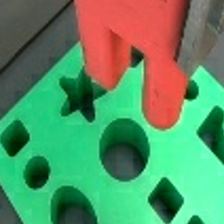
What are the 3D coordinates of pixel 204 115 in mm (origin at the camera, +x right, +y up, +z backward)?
(100, -2, -365)

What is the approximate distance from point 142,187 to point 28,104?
0.142 meters

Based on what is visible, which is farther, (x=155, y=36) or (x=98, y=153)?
(x=98, y=153)

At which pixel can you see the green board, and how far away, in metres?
[36, 125], 0.362 metres

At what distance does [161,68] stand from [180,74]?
0.011 metres

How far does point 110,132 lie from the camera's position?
376mm

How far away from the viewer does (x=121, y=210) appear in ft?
1.087

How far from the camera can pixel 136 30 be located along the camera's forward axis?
0.492ft

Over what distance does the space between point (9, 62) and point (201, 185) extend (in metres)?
0.274

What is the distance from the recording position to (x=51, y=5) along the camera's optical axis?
1.510 ft

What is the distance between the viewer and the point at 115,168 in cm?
39.3

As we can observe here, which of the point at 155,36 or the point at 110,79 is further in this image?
the point at 110,79

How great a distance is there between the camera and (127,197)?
33.5cm

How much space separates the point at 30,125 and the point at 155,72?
0.749 feet

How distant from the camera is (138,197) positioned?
1.099ft

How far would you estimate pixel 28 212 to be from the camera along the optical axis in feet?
1.083

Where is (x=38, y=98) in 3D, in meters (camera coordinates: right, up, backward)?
(-0.082, 0.012, -0.373)

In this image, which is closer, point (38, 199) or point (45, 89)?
point (38, 199)
